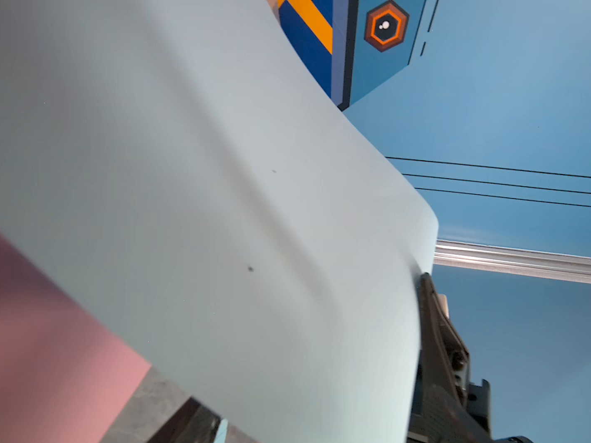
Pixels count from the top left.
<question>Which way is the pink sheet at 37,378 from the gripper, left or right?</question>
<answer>That's left.</answer>
